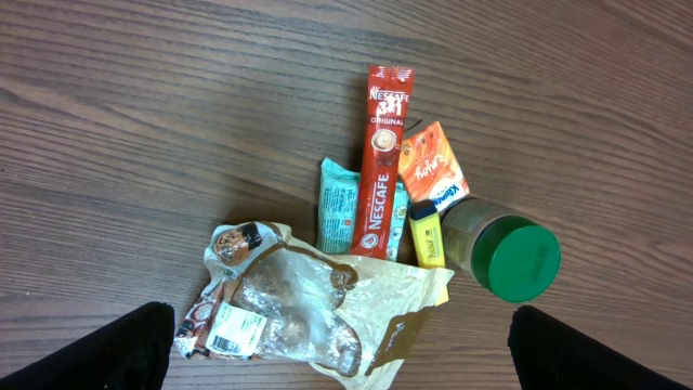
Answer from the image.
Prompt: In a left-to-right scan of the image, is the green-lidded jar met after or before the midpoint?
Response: after

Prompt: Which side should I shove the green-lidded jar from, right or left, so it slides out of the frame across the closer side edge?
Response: left

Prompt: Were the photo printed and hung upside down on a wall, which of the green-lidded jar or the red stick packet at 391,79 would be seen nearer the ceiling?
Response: the green-lidded jar

